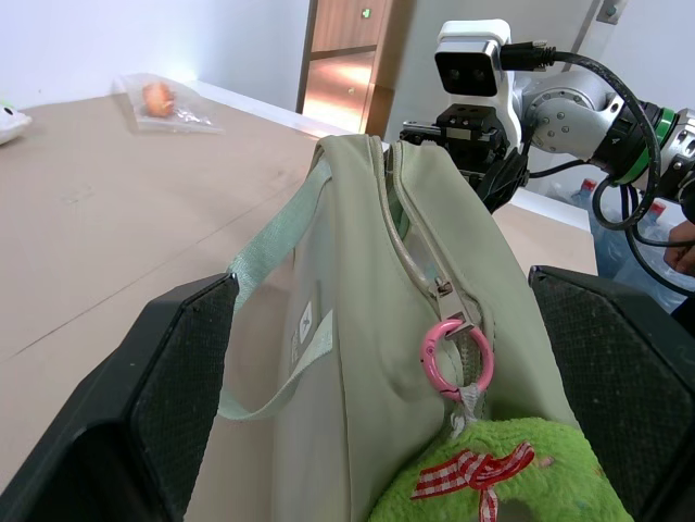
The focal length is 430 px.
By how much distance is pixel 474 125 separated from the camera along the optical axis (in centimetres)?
29.7

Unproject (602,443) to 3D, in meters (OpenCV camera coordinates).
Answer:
(0.044, 0.031, 0.074)

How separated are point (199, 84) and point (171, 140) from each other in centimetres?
31.2

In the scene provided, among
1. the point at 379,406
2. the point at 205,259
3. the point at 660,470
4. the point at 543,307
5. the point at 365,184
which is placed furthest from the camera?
the point at 205,259

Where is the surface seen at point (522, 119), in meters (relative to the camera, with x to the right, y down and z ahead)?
(0.138, -0.114, 0.341)

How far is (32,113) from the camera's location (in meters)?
0.572

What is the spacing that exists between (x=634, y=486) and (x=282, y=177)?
527 millimetres

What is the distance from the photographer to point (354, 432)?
124 mm

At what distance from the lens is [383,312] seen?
150 mm

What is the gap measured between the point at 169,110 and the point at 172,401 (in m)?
0.665

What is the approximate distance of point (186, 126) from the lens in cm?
62.0

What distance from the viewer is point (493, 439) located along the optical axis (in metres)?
0.117

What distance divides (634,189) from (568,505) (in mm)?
328

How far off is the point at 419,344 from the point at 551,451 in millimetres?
49

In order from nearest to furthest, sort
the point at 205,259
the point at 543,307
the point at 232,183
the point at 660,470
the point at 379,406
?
the point at 660,470
the point at 543,307
the point at 379,406
the point at 205,259
the point at 232,183

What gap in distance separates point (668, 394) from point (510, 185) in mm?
262

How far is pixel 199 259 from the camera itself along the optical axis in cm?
38.2

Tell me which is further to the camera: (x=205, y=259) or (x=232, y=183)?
(x=232, y=183)

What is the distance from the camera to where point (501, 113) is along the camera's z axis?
0.996 feet

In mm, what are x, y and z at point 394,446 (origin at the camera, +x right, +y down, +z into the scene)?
(13, 53, 124)

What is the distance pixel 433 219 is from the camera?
194mm

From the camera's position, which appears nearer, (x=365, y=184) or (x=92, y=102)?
(x=365, y=184)

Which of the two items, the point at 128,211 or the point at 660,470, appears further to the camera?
the point at 128,211
